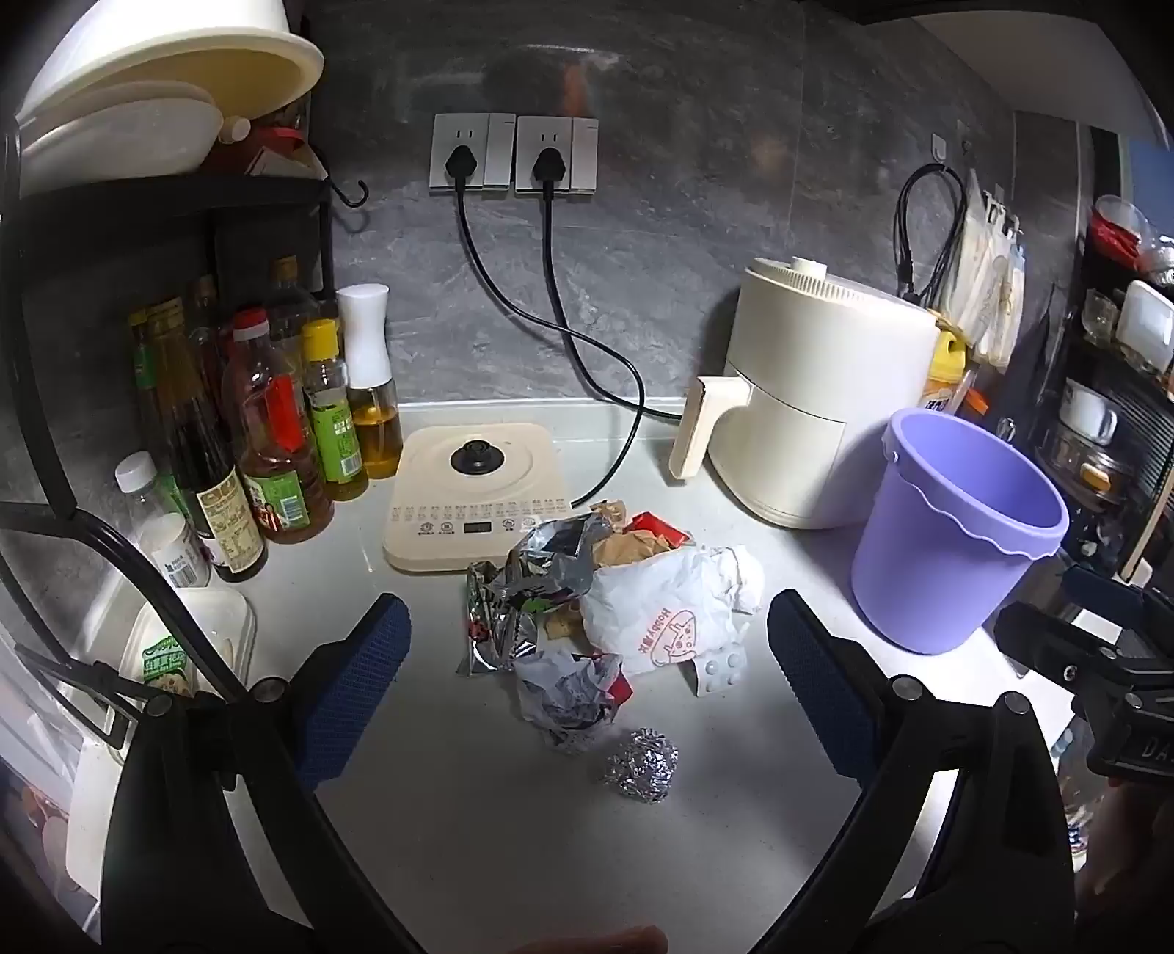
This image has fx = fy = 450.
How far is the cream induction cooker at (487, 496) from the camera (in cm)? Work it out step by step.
Real size ≈ 17.4 cm
Edges: (389, 500), (570, 494)
Size in pixels = sqrt((570 - 389)^2 + (500 - 494)^2) = 181 px
Distance from the camera = focal length * real size / size in pixels = 450 * 17.4 / 181 = 43.3 cm
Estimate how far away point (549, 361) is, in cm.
52.9
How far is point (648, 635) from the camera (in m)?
0.287
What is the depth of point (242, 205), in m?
0.194
